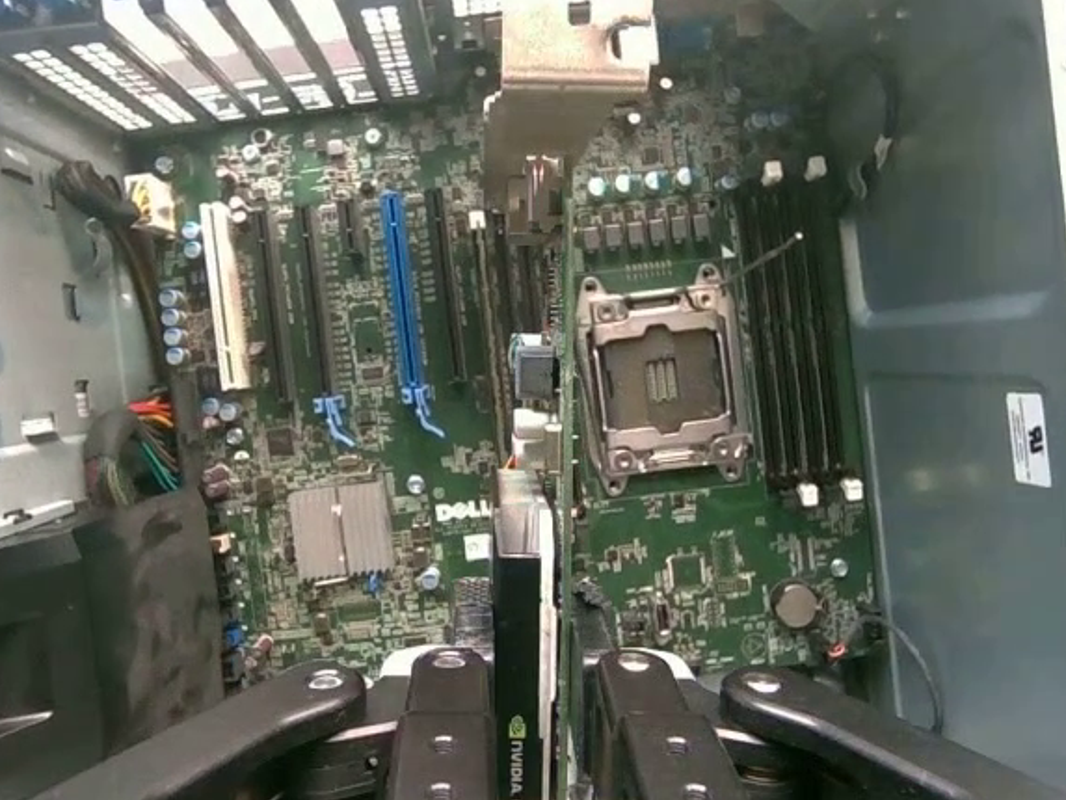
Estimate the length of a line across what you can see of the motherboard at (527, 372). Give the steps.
Real size ~ 30.3 cm
Edges: (203, 419), (844, 328)
Size in pixels = sqrt((844 - 203)**2 + (419 - 328)**2) = 647 px
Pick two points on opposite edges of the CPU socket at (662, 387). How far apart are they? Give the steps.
Real size ~ 8.4 cm
Edges: (651, 290), (672, 469)
Size in pixels = sqrt((672 - 651)**2 + (469 - 290)**2) = 180 px
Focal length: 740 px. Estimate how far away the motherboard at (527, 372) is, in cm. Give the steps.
Distance from the camera = focal length * real size / size in pixels = 740 * 30.3 / 647 = 34.7 cm
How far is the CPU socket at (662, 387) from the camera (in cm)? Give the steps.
Distance from the camera = focal length * real size / size in pixels = 740 * 8.4 / 180 = 34.5 cm
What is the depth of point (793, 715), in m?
0.092
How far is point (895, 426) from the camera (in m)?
0.316
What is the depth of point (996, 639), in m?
0.263
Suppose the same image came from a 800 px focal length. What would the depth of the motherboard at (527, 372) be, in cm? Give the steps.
Distance from the camera = focal length * real size / size in pixels = 800 * 30.3 / 647 = 37.5 cm
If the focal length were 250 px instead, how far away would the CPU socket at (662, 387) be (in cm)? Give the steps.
Distance from the camera = focal length * real size / size in pixels = 250 * 8.4 / 180 = 11.7 cm
